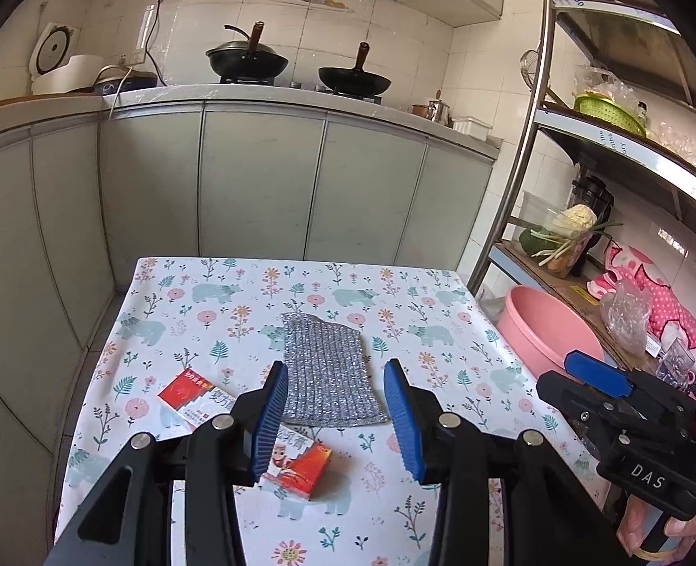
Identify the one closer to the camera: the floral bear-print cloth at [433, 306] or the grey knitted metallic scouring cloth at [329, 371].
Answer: The grey knitted metallic scouring cloth is nearer.
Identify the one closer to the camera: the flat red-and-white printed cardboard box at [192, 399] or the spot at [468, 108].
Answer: The flat red-and-white printed cardboard box at [192, 399] is nearer.
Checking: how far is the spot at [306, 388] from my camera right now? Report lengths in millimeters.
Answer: The spot at [306, 388] sits about 241 millimeters away.
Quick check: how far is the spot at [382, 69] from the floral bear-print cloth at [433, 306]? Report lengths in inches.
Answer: It comes to 56.8 inches.
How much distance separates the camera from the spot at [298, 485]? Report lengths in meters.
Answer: Looks like 0.149 meters.
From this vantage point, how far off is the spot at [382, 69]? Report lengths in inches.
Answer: Around 48.4 inches.
